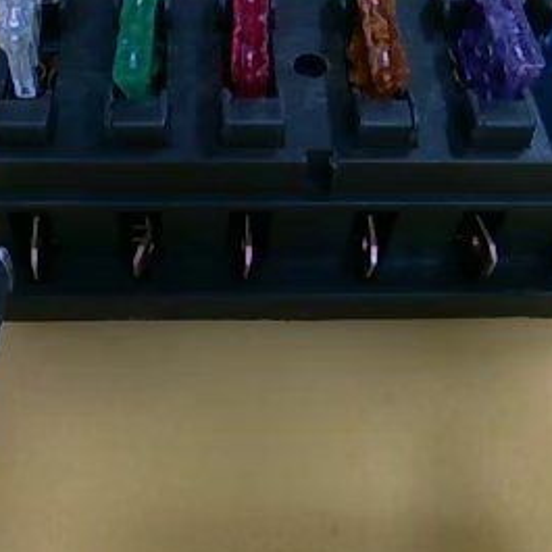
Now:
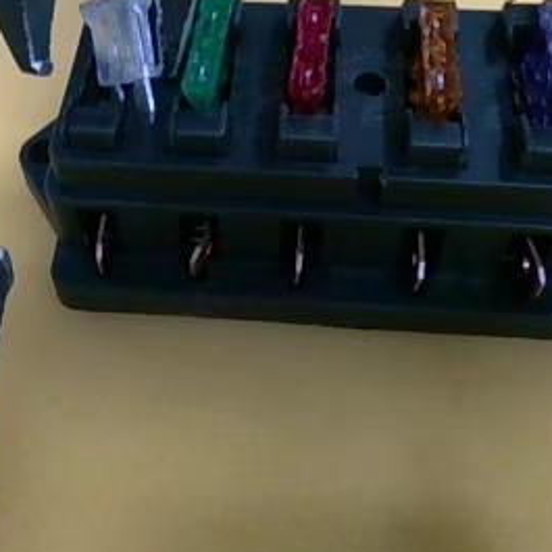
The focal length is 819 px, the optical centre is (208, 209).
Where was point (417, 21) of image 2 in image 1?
out of view
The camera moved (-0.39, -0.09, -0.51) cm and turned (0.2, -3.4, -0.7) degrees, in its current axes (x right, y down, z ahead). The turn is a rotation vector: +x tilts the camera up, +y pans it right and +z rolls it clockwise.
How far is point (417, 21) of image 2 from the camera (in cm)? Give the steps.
Same point in image 1: out of view, so can't triangulate
Estimated depth ≈ 12.3 cm
